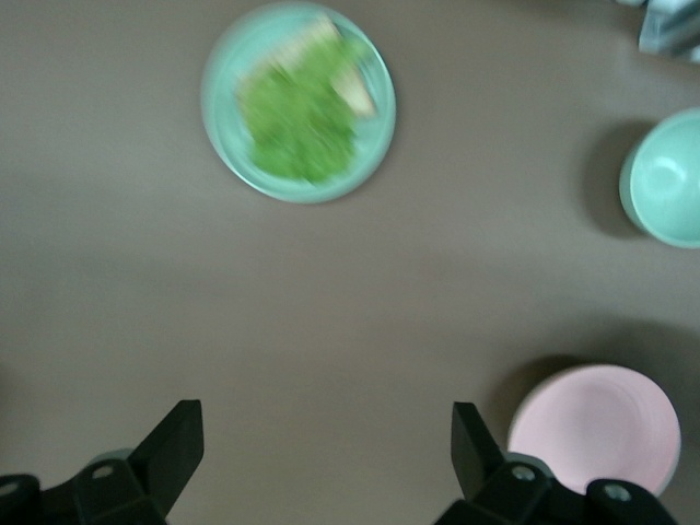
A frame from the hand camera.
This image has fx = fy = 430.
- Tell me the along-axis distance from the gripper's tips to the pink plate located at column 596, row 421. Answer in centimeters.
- 28.8 centimeters.
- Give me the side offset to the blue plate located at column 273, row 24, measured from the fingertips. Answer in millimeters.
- 72 millimeters left.
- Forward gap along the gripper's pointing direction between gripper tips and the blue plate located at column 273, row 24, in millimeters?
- 297 millimeters.
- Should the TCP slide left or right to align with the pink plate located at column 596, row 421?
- Right.
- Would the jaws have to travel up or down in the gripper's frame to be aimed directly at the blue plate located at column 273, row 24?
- Up.
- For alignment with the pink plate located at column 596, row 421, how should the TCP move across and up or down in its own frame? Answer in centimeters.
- 27.7 centimeters right / 13.3 centimeters down.
